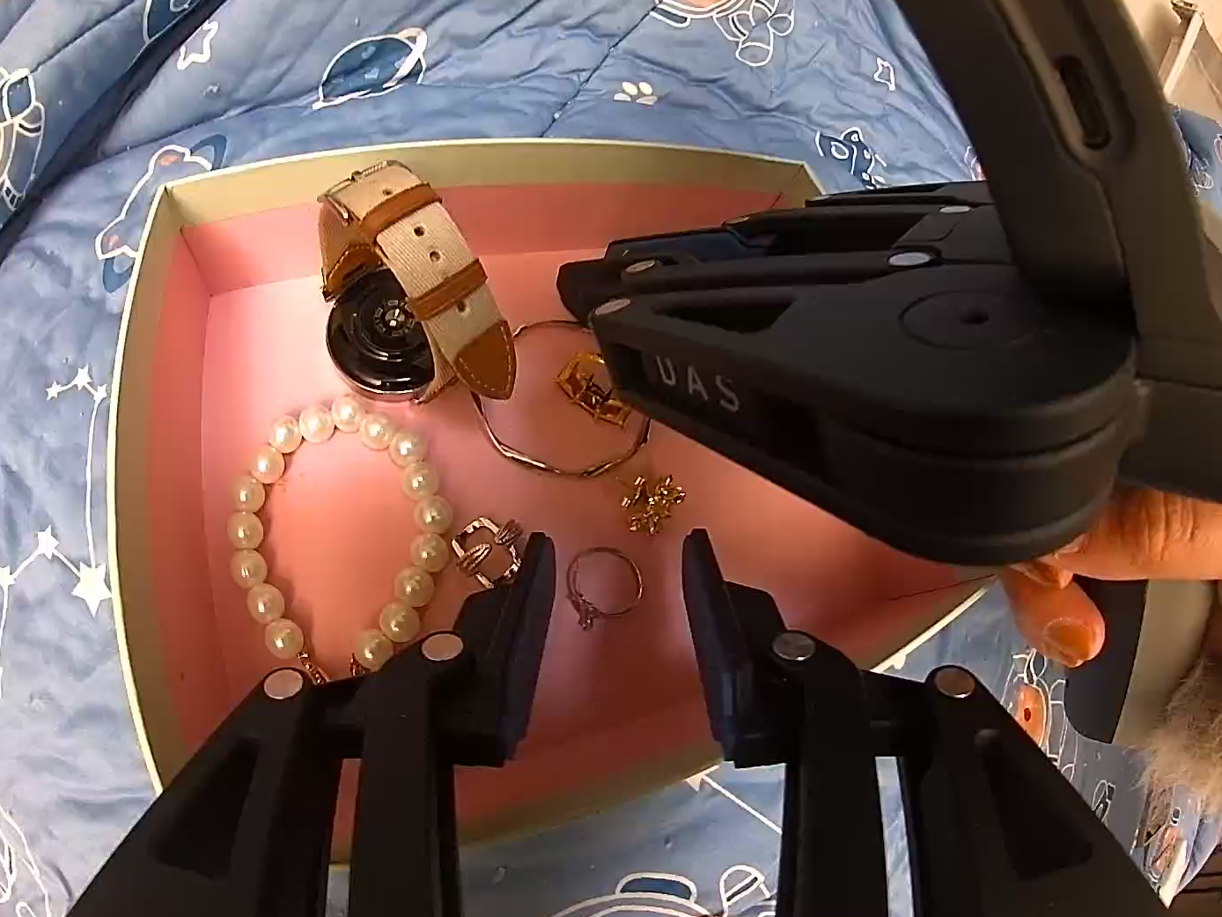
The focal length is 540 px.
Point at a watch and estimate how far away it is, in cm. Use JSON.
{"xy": [415, 301], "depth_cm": 9.6}
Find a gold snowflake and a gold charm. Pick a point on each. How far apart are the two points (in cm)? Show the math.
Gold snowflake: pixel (654, 503), depth ≈ 14.9 cm
Gold charm: pixel (592, 391), depth ≈ 15.3 cm
Difference across the image ≈ 3.6 cm
Depth difference = 15.3 - 14.9 = 0.4 cm
Straight-line distance = √(difference across the image² + depth difference²) = √(3.6² + 0.4²) = 3.6 cm
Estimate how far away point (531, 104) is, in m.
0.20
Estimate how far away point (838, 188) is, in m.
0.25
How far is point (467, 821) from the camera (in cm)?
6.8
